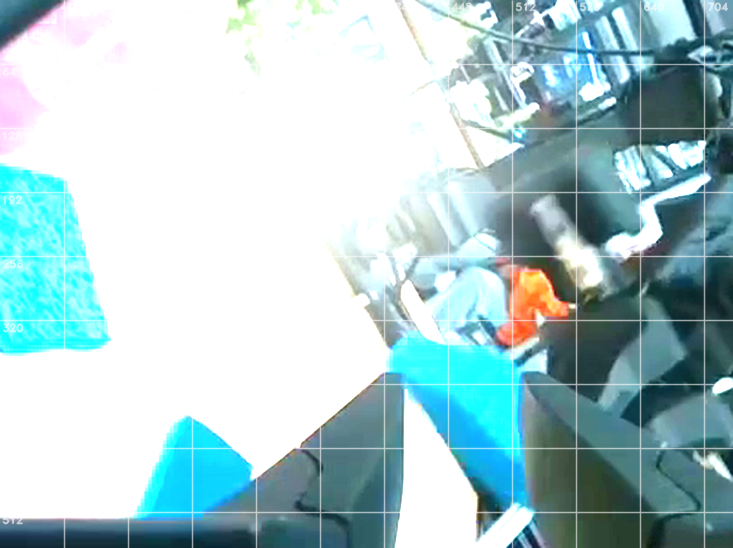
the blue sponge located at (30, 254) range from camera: 30.6 centimeters.
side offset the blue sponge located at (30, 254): 20.9 centimeters to the left.
